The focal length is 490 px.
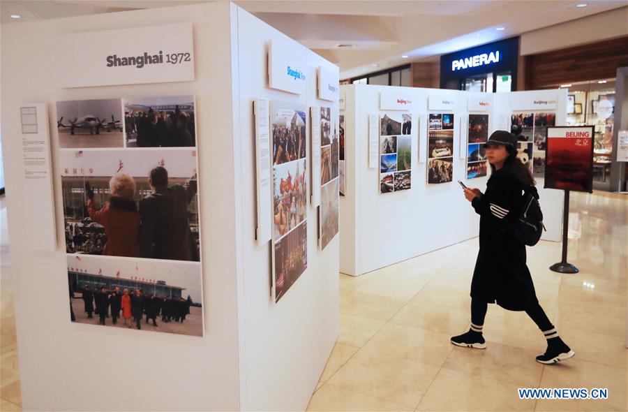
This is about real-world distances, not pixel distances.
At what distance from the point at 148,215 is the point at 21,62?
1087mm

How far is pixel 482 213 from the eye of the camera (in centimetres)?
426

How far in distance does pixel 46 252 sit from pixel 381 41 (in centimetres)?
1255

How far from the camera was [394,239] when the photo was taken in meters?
7.43

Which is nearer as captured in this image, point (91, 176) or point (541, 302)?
point (91, 176)

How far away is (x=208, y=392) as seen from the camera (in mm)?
2439

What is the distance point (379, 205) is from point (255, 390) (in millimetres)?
4819

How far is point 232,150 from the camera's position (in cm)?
224

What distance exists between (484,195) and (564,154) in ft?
12.0

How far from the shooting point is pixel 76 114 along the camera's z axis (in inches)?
94.4

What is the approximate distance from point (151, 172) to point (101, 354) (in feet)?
3.50

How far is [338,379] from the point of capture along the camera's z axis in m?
4.01

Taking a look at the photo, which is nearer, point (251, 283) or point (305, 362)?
point (251, 283)

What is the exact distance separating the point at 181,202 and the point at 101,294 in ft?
2.28

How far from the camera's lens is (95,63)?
2.34m

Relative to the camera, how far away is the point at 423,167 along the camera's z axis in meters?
7.82

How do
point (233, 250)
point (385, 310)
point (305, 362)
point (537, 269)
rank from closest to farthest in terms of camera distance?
point (233, 250)
point (305, 362)
point (385, 310)
point (537, 269)

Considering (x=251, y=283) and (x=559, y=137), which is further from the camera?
(x=559, y=137)

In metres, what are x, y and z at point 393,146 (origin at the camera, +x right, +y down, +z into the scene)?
(1.17, -0.87, 7.17)

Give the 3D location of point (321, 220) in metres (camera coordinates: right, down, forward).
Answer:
(0.06, 0.11, 3.83)

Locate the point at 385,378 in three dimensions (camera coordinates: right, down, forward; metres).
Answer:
(0.59, 1.41, 4.02)

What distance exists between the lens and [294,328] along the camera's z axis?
129 inches

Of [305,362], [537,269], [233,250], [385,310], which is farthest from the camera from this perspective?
[537,269]
